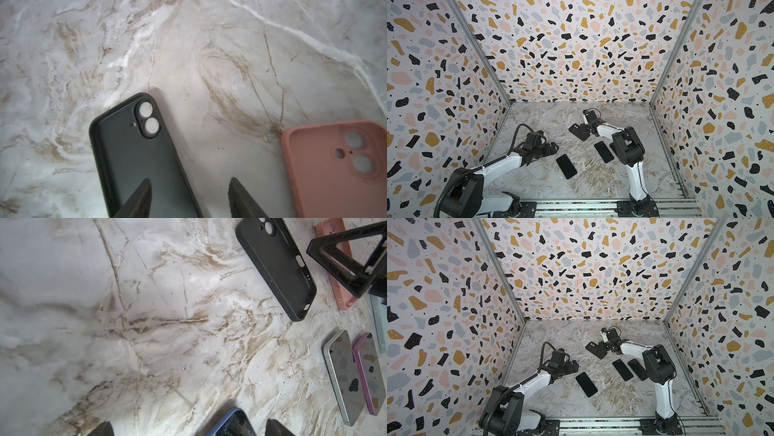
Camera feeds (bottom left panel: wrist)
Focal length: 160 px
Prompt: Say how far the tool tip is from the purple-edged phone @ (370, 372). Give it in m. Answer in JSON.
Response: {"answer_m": 0.406}

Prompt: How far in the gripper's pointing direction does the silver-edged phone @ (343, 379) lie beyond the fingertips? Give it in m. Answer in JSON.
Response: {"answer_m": 0.142}

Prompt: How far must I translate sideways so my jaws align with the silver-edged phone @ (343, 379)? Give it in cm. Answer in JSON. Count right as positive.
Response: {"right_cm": 25.5}

